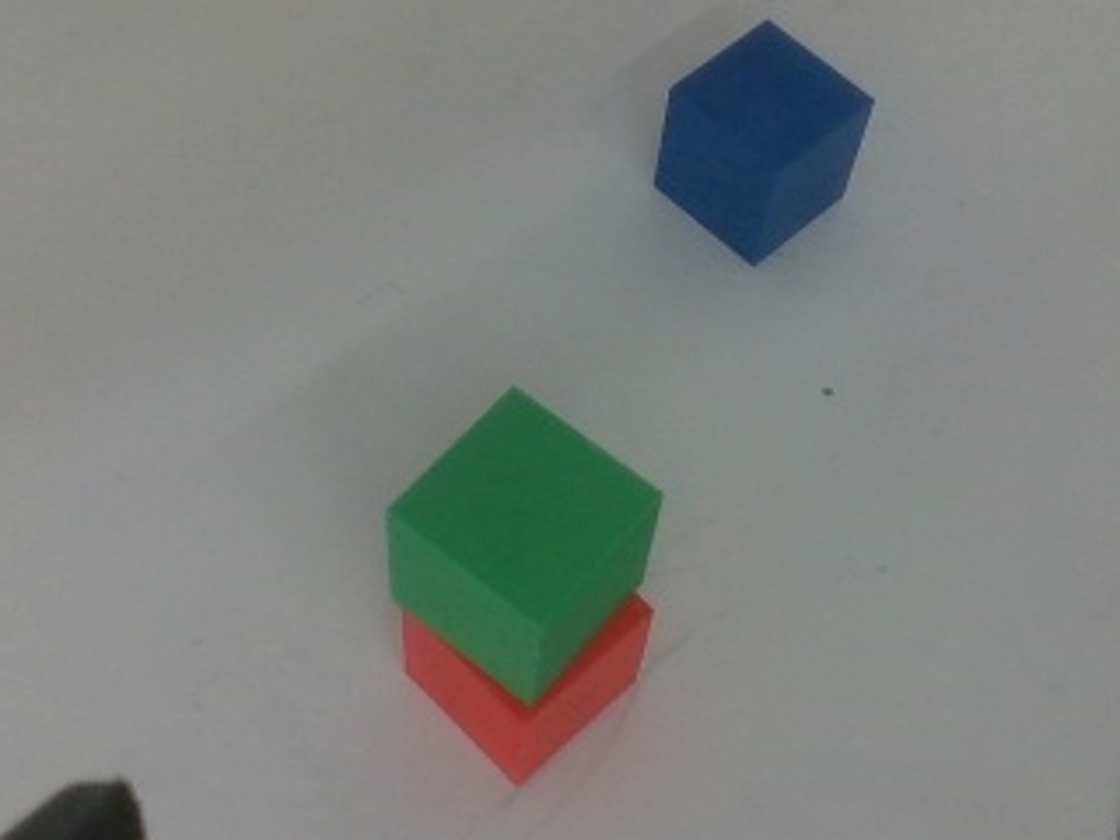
**Tell me the distance from the viewpoint to the green cube at pixel (519, 526). (Unit: inches) A rough figure will do.**
15

**Grasp planning: width of the blue cube at pixel (761, 113), in inches? A rough figure will do.**
3

**Give the depth of the blue cube at pixel (761, 113) relative to the camera. (Unit: inches) A rough figure will do.**
22

